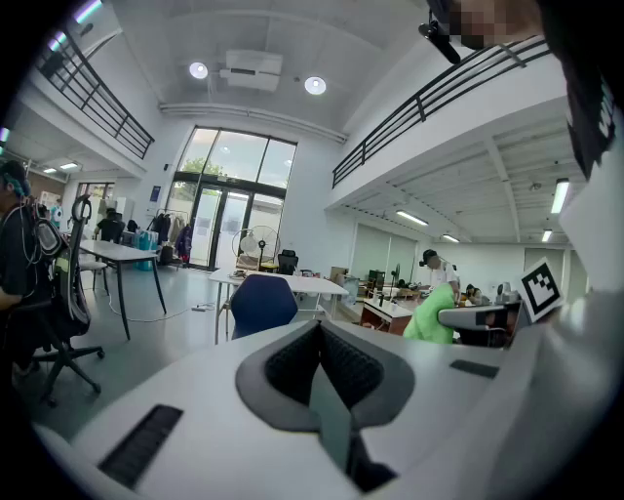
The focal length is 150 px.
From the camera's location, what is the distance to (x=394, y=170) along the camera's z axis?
1.86 metres

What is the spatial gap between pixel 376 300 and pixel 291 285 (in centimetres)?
133.1

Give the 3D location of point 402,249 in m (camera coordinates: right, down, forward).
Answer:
(3.559, -0.004, 5.472)

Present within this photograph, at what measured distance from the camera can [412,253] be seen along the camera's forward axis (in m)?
5.65

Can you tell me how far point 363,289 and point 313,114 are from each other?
5690 mm

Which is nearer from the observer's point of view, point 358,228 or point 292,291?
point 292,291

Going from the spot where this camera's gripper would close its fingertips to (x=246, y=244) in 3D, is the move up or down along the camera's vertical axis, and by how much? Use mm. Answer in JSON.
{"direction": "up", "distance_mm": 92}

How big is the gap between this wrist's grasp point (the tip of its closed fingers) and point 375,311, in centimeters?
200.1

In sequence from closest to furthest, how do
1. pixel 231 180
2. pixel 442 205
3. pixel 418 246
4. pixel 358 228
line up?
pixel 442 205, pixel 231 180, pixel 358 228, pixel 418 246

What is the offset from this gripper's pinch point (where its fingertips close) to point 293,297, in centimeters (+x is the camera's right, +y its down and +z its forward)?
(-15.4, 28.8, 91.0)

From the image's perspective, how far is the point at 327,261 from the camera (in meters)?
4.40

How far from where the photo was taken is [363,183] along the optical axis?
252.7cm

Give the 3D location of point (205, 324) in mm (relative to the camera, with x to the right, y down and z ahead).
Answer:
(-1284, 885, 1394)

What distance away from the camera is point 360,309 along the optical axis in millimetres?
3563

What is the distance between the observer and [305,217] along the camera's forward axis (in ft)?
13.78

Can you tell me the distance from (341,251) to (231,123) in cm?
538.1

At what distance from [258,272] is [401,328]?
180.0 cm

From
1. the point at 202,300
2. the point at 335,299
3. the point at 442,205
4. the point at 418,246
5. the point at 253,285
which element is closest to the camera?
the point at 253,285

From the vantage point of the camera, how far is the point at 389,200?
3377mm

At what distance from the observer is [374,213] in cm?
457.6

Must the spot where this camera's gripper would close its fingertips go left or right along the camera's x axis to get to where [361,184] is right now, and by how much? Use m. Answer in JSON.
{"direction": "right", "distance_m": 0.880}

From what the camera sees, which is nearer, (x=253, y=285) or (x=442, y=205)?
(x=253, y=285)

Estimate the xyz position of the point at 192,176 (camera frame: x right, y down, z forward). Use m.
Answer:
(-3.548, -2.140, 3.315)

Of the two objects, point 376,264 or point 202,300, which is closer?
point 202,300

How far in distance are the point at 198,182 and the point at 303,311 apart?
454.7cm

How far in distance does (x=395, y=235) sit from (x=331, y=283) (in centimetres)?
486.4

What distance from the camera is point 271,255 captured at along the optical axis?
13.556 feet
